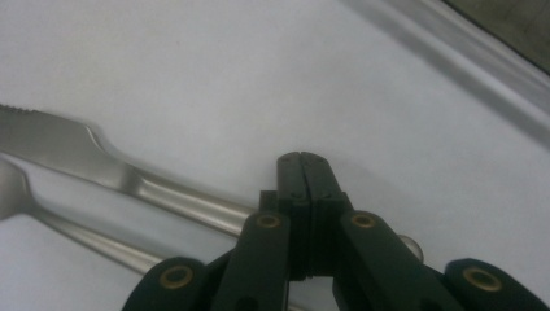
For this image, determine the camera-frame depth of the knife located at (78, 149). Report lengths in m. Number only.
0.113
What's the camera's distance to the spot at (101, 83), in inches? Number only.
4.8
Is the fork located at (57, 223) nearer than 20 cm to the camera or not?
Yes
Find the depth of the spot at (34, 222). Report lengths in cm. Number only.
11.2
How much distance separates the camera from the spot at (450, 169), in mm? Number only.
113
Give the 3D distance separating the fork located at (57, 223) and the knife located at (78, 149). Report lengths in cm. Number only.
3.1
